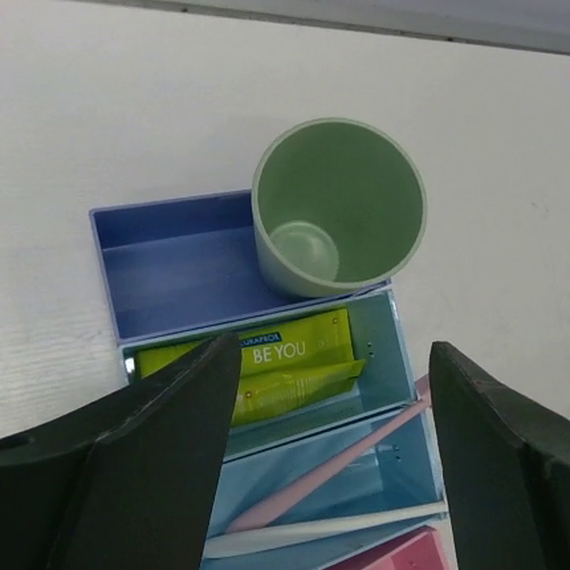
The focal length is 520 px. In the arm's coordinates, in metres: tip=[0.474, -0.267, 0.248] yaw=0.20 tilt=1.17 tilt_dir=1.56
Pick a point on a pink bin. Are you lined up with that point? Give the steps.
Pink bin: pixel (403, 569)
Where the gripper would land if it went straight down: (196, 386)
Gap right in the image ≈ 0.151 m
Gap up in the image ≈ -0.125 m
Image right, in the arm's axes = (cos(yaw), sin(yaw)) = (cos(0.20), sin(0.20)) = (0.980, 0.199)
Image up, in the arm's axes = (-sin(yaw), cos(yaw)) = (-0.199, 0.980)
Move = gap right × image right + gap up × image up = 0.151 × (0.980, 0.199) + (-0.125) × (-0.199, 0.980) = (0.173, -0.092) m
New position = tip + move = (0.474, -0.267) + (0.173, -0.092) = (0.647, -0.359) m
Distance to move = √(0.173² + (-0.092)²) = 0.196 m
Lined up (within 0.02 m)? 0.196 ≥ 0.02, so no
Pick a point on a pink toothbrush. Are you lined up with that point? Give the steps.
Pink toothbrush: pixel (271, 508)
Where the gripper would land if it went straight down: (196, 386)
Gap right in the image ≈ 0.048 m
Gap up in the image ≈ -0.076 m
Image right, in the arm's axes = (cos(yaw), sin(yaw)) = (cos(0.20), sin(0.20)) = (0.980, 0.199)
Image up, in the arm's axes = (-sin(yaw), cos(yaw)) = (-0.199, 0.980)
Move = gap right × image right + gap up × image up = 0.048 × (0.980, 0.199) + (-0.076) × (-0.199, 0.980) = (0.062, -0.065) m
New position = tip + move = (0.474, -0.267) + (0.062, -0.065) = (0.536, -0.332) m
Distance to move = √(0.062² + (-0.065)²) = 0.090 m
Lined up (within 0.02 m)? 0.090 ≥ 0.02, so no
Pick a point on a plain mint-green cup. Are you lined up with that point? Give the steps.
Plain mint-green cup: pixel (340, 196)
Where the gripper would land if it went straight down: (196, 386)
Gap right in the image ≈ 0.060 m
Gap up in the image ≈ 0.111 m
Image right, in the arm's axes = (cos(yaw), sin(yaw)) = (cos(0.20), sin(0.20)) = (0.980, 0.199)
Image up, in the arm's axes = (-sin(yaw), cos(yaw)) = (-0.199, 0.980)
Move = gap right × image right + gap up × image up = 0.060 × (0.980, 0.199) + 0.111 × (-0.199, 0.980) = (0.037, 0.121) m
New position = tip + move = (0.474, -0.267) + (0.037, 0.121) = (0.511, -0.146) m
Distance to move = √(0.037² + 0.121²) = 0.127 m
Lined up (within 0.02 m)? 0.127 ≥ 0.02, so no
